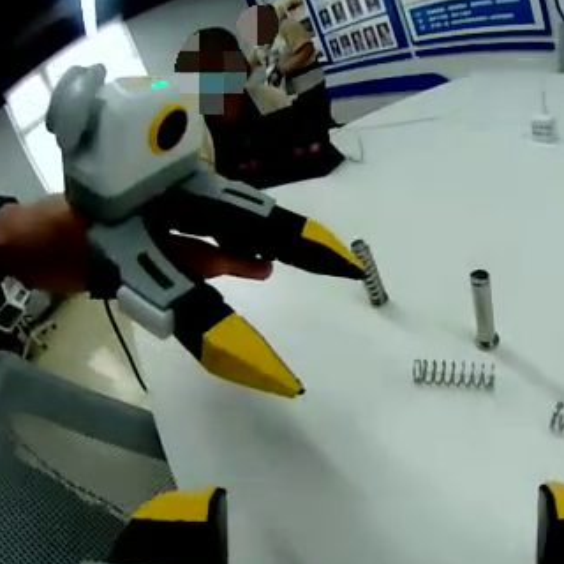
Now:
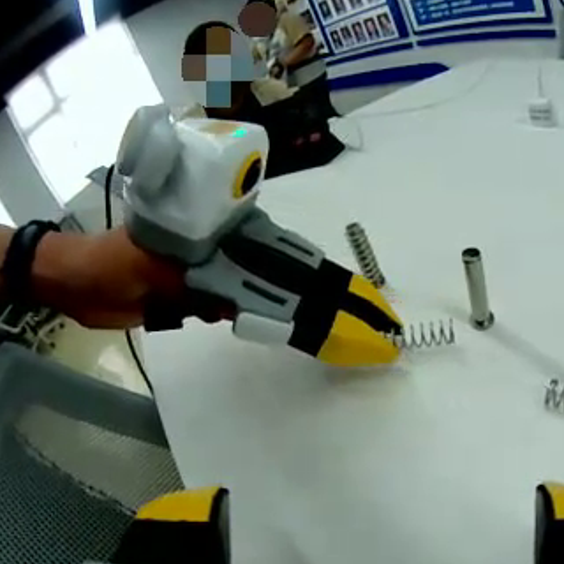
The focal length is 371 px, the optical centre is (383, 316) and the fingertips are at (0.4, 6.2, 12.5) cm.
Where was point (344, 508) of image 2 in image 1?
[346, 522]
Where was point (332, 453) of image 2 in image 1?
[333, 469]
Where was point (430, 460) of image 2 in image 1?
[434, 480]
